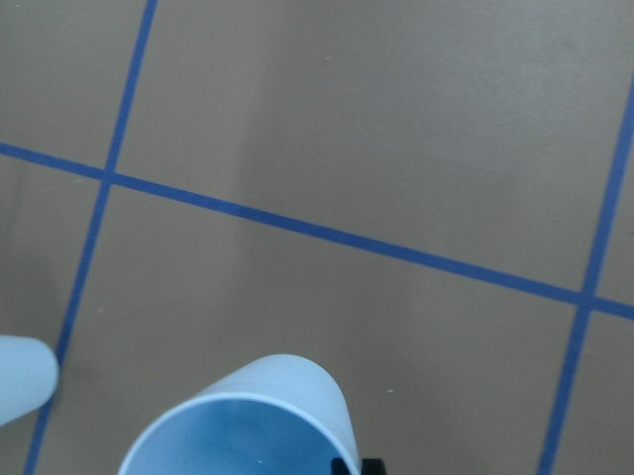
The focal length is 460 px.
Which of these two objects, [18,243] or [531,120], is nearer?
[531,120]

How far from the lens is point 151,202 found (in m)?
0.386

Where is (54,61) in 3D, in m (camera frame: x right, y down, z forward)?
(-0.234, -0.156, 0.407)

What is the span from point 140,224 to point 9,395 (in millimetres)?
154

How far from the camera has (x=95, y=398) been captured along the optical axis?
385mm

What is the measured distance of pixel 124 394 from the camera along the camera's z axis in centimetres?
38.1

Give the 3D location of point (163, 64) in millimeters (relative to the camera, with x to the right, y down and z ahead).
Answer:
(-131, -147, 391)

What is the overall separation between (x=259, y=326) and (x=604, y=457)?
27.0 cm

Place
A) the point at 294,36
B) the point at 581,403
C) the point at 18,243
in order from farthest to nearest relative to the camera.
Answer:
1. the point at 18,243
2. the point at 294,36
3. the point at 581,403

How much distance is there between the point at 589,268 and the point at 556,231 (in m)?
0.036

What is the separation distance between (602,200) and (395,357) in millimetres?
192

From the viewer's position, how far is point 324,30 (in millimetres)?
372

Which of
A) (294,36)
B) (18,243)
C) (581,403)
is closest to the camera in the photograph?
(581,403)

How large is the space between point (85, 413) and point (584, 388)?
0.395 metres

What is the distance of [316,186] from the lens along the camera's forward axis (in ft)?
1.201

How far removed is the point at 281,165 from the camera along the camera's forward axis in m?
0.371

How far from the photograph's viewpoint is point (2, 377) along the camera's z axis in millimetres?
312

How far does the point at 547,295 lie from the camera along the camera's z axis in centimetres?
33.6

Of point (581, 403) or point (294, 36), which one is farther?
point (294, 36)

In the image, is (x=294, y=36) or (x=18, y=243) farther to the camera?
(x=18, y=243)

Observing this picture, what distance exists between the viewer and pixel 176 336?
14.83 inches

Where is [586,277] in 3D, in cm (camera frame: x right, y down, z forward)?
(19.7, 3.1, 33.3)

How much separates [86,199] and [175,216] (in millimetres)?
84
